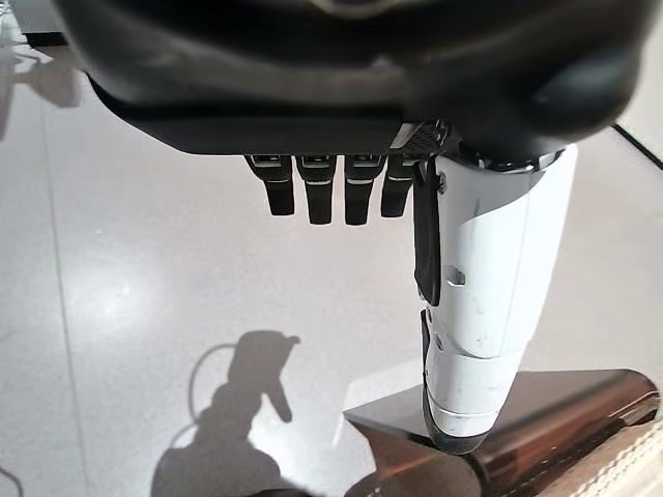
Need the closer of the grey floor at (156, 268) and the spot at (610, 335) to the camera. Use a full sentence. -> From the camera's viewpoint, the closer of the grey floor at (156, 268) and the spot at (610, 335) is the grey floor at (156, 268).
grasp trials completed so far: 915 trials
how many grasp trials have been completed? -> 915 trials
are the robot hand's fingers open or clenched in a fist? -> open, not clenched
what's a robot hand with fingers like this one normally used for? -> grasping and handling objects
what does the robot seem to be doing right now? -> It seems to be holding its open hand over the floor without gripping anything.
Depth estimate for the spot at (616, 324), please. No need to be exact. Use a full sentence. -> The photo places the spot at (616, 324) at a depth of 87 centimetres.
